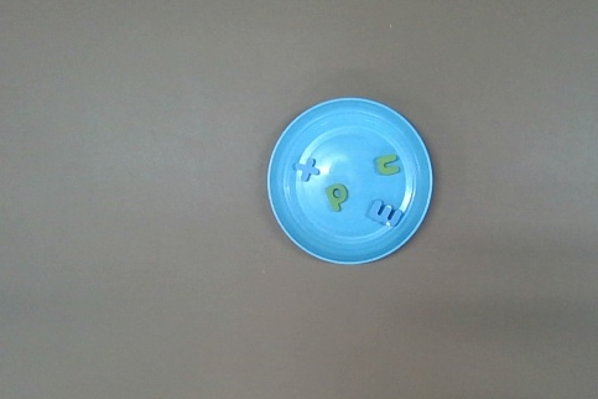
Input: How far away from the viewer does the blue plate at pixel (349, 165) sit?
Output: About 59.6 cm.
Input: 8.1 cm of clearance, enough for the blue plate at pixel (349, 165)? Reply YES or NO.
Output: NO.
